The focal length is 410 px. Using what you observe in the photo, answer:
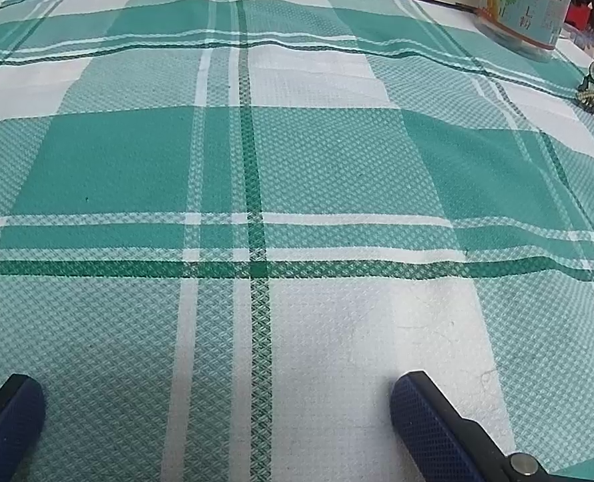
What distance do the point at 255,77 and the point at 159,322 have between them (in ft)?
0.50

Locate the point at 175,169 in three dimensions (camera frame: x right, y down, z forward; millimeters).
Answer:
(-49, -29, 160)

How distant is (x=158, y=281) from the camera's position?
0.414ft

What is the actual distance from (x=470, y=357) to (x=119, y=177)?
0.15 m

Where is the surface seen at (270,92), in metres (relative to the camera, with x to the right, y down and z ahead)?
(-0.012, -0.077, 0.205)

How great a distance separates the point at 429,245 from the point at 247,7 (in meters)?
0.25

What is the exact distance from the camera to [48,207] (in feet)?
0.46

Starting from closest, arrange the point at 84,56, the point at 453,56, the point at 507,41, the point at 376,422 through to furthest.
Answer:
1. the point at 376,422
2. the point at 84,56
3. the point at 453,56
4. the point at 507,41

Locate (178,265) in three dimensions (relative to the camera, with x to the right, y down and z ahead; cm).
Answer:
(-3.9, 0.8, 13.1)

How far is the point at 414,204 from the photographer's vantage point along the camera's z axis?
164 mm

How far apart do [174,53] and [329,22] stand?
0.415ft

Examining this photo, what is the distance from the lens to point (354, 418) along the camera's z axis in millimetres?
107

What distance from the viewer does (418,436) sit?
9.2 cm

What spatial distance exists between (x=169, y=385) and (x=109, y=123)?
13.3cm

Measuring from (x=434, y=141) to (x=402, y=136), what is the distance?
0.02 m

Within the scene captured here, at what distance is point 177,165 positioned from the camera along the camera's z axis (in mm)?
162

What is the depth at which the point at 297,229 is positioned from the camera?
147 mm

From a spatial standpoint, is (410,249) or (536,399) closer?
(536,399)

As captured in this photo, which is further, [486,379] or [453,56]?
[453,56]

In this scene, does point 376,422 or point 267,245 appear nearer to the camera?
point 376,422

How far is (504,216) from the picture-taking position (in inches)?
6.58

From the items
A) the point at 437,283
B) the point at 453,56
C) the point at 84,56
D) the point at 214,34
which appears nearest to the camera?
the point at 437,283

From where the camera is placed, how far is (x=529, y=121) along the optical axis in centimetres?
22.9
